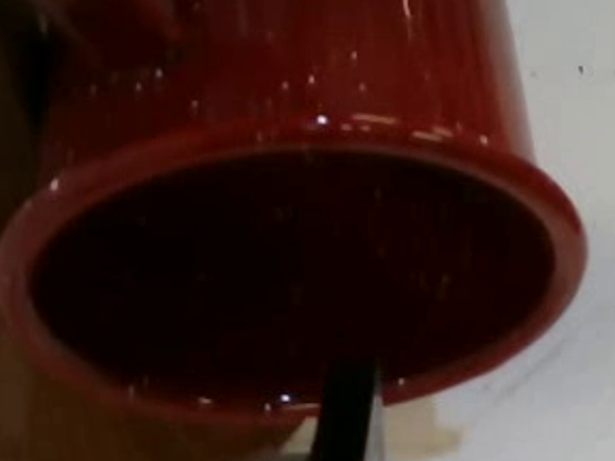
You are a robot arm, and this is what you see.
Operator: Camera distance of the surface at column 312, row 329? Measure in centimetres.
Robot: 25.9
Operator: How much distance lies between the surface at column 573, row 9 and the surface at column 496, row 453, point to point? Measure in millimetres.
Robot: 127
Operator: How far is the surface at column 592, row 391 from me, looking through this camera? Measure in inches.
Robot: 11.9
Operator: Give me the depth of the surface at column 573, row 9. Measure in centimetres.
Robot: 34.7
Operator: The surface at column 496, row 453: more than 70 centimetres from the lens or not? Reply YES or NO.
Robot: NO
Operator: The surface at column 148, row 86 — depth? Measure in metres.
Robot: 0.188
